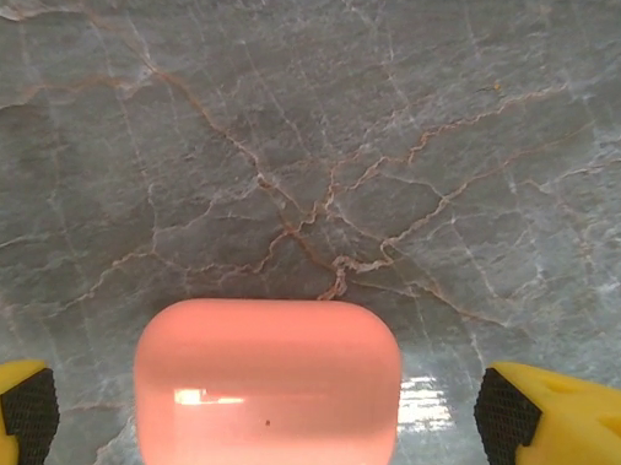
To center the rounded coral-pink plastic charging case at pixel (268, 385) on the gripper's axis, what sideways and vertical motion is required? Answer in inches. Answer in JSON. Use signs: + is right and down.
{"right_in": 0.0, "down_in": 0.3}

